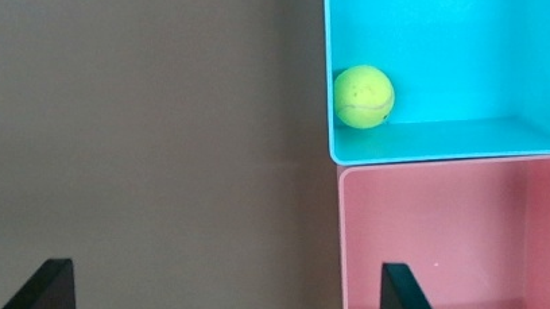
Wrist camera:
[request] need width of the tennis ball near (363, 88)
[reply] 6.2 centimeters
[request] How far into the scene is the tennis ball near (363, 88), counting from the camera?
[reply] 52.5 centimeters
